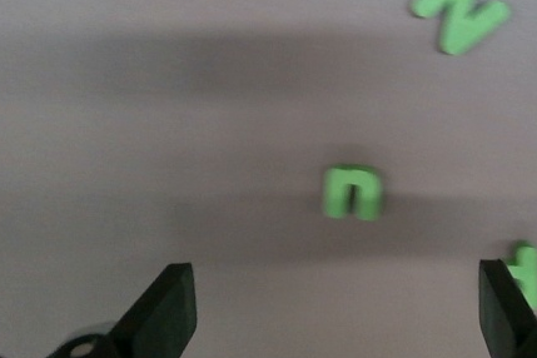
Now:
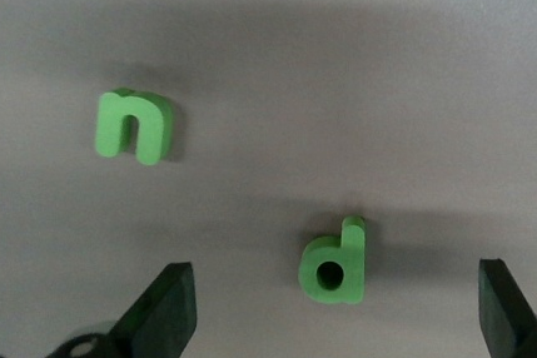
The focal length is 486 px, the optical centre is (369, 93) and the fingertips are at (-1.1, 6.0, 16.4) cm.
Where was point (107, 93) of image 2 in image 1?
[331, 168]
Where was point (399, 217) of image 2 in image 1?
out of view
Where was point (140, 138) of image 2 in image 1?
[361, 200]
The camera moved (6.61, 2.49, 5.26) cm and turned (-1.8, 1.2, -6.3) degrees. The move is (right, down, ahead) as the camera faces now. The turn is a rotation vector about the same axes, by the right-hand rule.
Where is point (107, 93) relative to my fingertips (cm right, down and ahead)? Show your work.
In image 1: (331, 168)
Lens distortion: small
With the camera's turn undone = (331, 168) rotated by (1.8, -1.2, 6.3) degrees = (314, 147)
Shift in x = 314 - 107 = 207 px
Pixels from centre = 314 - 369 = -55 px
Depth = (focal length * move right - pixels from centre * move ahead) / shift = (486 * 6.61 - (-55) * 5.26) / 207 = (3212.46 - (-289.3)) / 207 = 3501.76 / 207 = 16.9 cm
Right of the camera = (x - centre x) * depth / focal length = (107 - 369) * 16.9 / 486 = -9.1 cm
Down from the camera = (y - centre y) * depth / focal length = (93 - 93) * 16.9 / 486 = 0.0 cm
From the fingertips = (right, down, depth) - fingertips = (-9.1, 0.0, 16.9) - (-1.1, 6.0, 16.4) = (-8.0, -6.0, 0.5) cm
Between the fingers? no
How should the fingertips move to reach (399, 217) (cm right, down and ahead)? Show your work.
In image 1: out of view, so can't triangulate
Depth by eye ≈ 17.9 cm
Right of the camera = (x - centre x) * depth / focal length = (399 - 369) * 17.9 / 486 = 1.1 cm
Down from the camera = (y - centre y) * depth / focal length = (217 - 93) * 17.9 / 486 = 4.6 cm
From the fingertips = (right, down, depth) - fingertips = (1.1, 4.6, 17.9) - (-1.1, 6.0, 16.4) = (2.2, -1.4, 1.5) cm
Between the fingers? no
